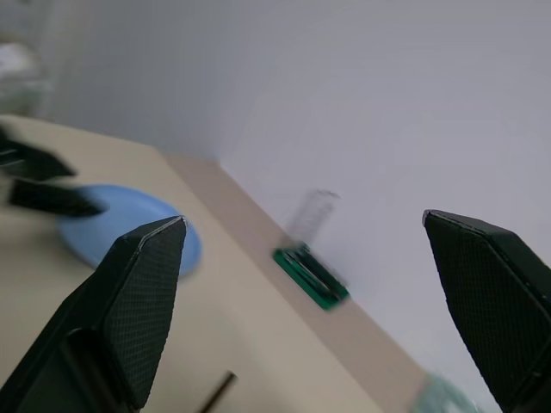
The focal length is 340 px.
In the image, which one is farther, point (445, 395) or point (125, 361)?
point (445, 395)

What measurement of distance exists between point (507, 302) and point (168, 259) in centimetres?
7.6

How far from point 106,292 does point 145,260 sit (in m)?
0.012

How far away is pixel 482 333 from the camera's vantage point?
0.075 m

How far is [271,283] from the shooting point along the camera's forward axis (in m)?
0.578

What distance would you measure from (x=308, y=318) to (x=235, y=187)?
427 mm

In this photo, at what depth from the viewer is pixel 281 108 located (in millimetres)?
801

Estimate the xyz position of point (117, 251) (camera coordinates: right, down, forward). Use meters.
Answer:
(-0.032, 0.010, 0.071)

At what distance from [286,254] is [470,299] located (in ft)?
1.921

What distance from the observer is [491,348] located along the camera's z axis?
72 millimetres

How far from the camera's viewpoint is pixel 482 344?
75 mm

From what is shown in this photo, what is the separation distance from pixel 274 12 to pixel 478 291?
0.889 metres

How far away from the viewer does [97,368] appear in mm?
60

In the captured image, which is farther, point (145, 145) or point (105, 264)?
point (145, 145)

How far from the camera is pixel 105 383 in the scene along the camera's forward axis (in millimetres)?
62

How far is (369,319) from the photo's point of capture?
2.164 ft

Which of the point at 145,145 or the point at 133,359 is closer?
the point at 133,359

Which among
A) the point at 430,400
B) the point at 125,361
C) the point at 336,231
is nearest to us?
the point at 125,361

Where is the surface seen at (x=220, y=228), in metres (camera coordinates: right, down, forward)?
(-0.096, 0.042, 0.646)

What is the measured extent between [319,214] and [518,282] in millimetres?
666

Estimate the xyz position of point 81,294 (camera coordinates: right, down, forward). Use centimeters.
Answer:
(-3.5, 1.6, 6.2)

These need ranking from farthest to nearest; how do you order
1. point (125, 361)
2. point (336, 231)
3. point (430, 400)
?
point (336, 231) → point (430, 400) → point (125, 361)

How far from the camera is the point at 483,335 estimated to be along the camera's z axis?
0.074m
